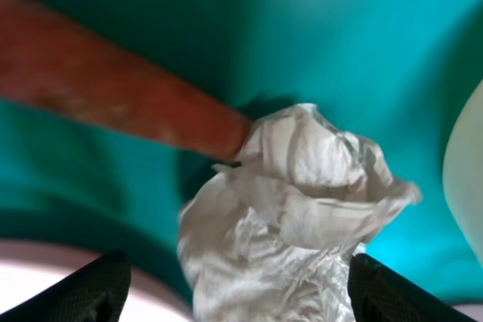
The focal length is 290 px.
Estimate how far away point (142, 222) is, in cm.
11.1
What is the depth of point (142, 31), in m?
0.076
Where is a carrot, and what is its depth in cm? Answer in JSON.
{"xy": [29, 57], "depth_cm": 5.8}
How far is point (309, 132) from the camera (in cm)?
7.6
